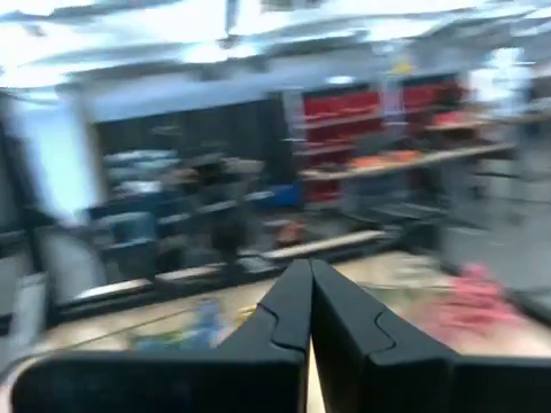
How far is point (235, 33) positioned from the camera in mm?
4161

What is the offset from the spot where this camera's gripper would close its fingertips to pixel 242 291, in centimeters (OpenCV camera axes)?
(-7.6, 15.0, 62.2)

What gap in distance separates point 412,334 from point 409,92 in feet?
15.016

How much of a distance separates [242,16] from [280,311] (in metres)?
4.641

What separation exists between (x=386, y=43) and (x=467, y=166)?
5.644 ft

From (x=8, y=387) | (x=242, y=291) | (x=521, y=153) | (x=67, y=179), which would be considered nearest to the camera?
(x=8, y=387)

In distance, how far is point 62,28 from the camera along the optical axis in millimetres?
4048

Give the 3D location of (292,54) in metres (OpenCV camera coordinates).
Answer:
(0.194, -1.778, 4.334)

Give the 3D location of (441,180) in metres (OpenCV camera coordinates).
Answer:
(1.721, -0.268, 3.835)

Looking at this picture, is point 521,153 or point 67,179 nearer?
point 521,153

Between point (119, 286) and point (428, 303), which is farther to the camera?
point (119, 286)

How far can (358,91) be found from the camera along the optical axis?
13.902 feet

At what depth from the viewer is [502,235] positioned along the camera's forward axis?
318.6cm

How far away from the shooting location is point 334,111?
426.4 cm

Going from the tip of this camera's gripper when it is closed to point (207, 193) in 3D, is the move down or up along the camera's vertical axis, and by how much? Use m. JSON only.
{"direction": "up", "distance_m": 0.041}

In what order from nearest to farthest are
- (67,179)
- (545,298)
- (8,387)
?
(8,387) < (545,298) < (67,179)

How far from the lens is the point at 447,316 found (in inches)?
20.18

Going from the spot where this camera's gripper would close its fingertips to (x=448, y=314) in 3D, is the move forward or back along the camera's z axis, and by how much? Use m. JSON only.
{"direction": "forward", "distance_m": 0.406}

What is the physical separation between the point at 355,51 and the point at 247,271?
4.156m

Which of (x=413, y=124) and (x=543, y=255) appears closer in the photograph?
(x=543, y=255)

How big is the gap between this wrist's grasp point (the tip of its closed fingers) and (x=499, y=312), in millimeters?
491

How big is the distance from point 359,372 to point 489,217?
4.265 meters

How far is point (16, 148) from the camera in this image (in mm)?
670

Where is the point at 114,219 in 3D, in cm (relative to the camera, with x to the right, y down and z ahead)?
(-114.0, 9.3, 261.4)

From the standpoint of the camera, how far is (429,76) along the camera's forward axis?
418.2cm

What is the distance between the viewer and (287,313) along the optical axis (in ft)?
0.229

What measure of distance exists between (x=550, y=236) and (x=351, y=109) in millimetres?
2302
